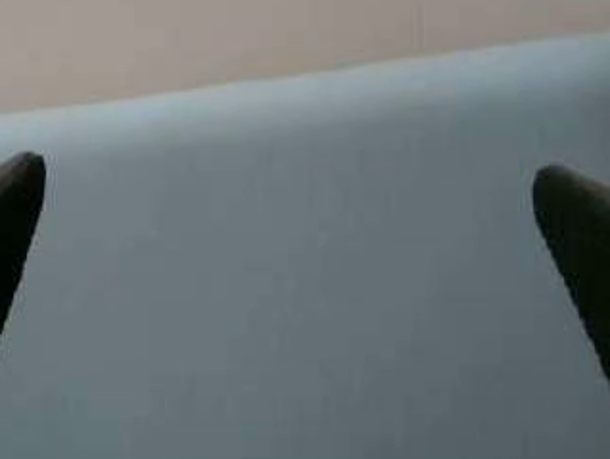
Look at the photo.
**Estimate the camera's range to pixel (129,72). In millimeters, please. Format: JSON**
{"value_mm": 792}

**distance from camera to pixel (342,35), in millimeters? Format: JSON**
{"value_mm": 774}

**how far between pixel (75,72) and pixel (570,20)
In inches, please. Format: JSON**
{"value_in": 24.3}

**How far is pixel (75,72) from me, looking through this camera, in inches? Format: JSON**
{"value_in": 31.2}

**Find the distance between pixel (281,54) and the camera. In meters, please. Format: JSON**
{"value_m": 0.782}

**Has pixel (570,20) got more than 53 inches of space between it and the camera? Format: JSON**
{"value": false}

